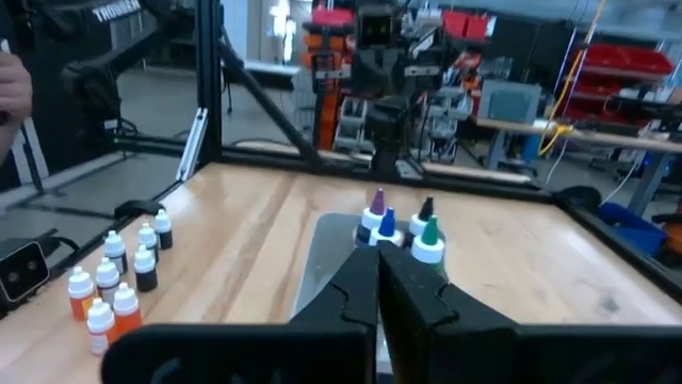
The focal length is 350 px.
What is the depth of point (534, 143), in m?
3.616
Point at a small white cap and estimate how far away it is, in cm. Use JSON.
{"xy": [147, 235], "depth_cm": 37.5}
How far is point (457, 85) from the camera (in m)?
2.122
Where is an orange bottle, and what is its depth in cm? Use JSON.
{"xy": [81, 286], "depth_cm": 29.6}
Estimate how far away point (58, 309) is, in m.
0.313
